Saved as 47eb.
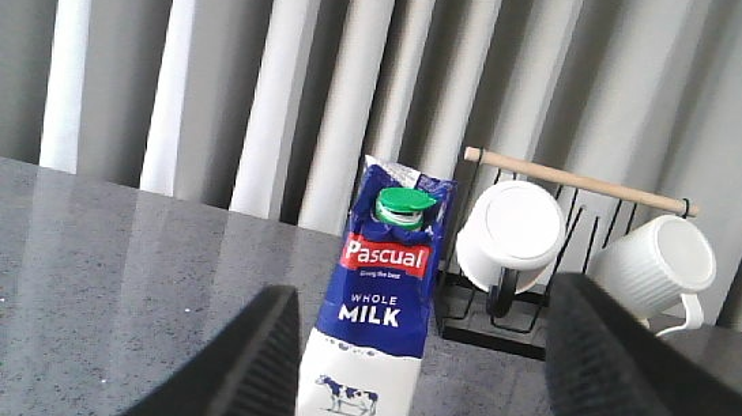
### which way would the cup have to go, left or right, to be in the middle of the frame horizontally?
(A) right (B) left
(B) left

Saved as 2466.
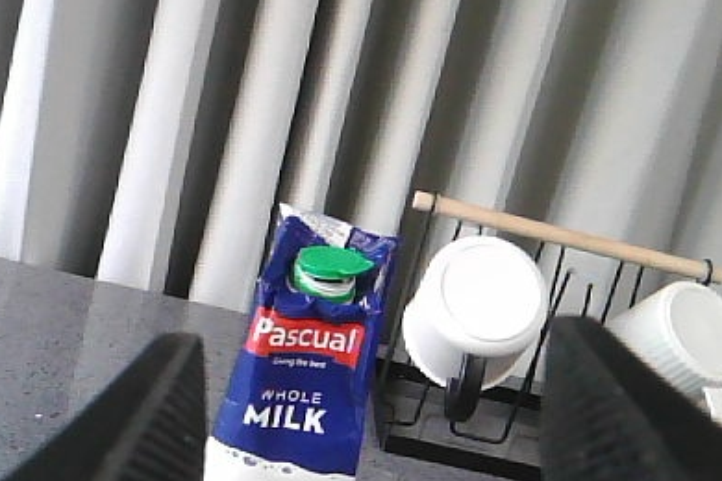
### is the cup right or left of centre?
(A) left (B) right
(B) right

